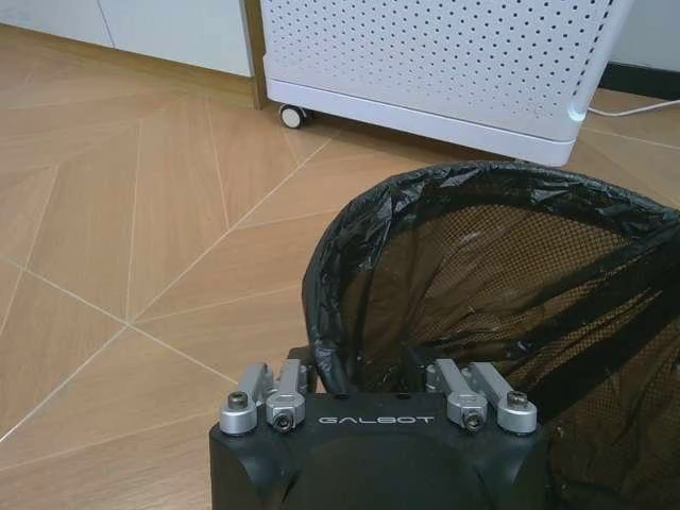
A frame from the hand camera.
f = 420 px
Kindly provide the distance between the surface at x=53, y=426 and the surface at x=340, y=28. approximately 66.3 cm
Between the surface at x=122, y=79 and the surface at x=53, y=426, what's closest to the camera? the surface at x=53, y=426
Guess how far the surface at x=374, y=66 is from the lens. approximately 68.3 cm
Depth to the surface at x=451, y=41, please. approximately 60.4 cm
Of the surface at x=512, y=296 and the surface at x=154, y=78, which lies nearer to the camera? the surface at x=512, y=296
